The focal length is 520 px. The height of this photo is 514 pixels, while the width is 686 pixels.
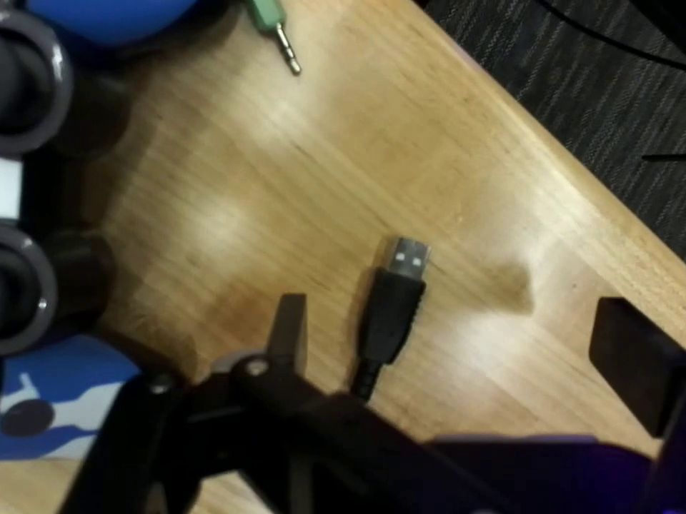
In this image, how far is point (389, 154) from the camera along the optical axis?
0.172 metres

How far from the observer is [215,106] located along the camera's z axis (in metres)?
0.165

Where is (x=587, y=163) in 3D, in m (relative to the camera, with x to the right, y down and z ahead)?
(0.563, -0.215, 1.194)

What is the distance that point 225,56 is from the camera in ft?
0.534

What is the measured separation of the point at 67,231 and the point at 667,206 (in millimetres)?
1388

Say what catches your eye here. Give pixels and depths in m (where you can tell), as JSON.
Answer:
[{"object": "thin black cable", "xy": [364, 383]}, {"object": "slim green audio plug", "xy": [268, 21], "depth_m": 0.156}, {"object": "black plastic USB plug", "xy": [394, 306], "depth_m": 0.169}]

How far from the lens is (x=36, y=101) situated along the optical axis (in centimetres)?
11.3

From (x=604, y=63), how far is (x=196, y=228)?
124.4 cm

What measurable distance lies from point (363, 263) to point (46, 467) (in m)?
0.125

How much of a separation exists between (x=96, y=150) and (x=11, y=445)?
76 mm

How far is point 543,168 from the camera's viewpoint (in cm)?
17.8

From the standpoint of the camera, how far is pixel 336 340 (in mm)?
180

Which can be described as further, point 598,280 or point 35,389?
point 598,280

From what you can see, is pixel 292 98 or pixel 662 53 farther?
pixel 662 53

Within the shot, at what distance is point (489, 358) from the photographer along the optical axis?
18.7cm

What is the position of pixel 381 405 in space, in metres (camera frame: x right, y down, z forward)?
(0.014, 0.053, 0.185)

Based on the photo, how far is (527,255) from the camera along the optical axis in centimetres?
18.2

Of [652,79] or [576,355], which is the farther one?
[652,79]
